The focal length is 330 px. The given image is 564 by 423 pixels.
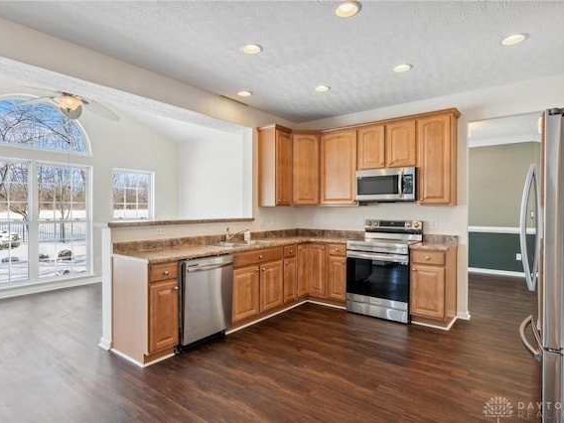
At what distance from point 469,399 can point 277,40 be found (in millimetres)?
3064

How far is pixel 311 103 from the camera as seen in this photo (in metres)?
4.45

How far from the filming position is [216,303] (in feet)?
10.9

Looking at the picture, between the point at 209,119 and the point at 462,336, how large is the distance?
12.4 feet

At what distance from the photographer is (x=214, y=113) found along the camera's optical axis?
4005 mm

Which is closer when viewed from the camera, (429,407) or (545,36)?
(429,407)

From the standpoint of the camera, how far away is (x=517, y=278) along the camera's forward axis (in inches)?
237

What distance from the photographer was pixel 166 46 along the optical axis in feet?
9.09

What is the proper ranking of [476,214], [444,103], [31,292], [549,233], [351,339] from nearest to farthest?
1. [549,233]
2. [351,339]
3. [444,103]
4. [31,292]
5. [476,214]

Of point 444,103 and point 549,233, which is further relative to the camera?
point 444,103

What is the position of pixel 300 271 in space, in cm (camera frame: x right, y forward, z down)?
(25, 458, 84)

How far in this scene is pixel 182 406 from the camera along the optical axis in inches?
87.1

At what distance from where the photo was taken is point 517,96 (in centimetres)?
372

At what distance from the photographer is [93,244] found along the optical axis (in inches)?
242

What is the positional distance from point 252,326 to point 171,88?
110 inches

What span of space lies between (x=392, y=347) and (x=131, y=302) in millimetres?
2493

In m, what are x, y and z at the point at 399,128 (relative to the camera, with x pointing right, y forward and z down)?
(1.48, 4.15, -1.04)

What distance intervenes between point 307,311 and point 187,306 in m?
1.85

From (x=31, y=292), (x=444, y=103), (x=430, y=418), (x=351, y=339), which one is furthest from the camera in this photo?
(x=31, y=292)

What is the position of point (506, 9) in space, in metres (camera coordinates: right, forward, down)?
(1.55, 2.29, -1.40)

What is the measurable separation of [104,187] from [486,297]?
6818 millimetres

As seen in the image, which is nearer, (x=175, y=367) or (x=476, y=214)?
(x=175, y=367)

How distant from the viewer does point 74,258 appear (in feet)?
19.6
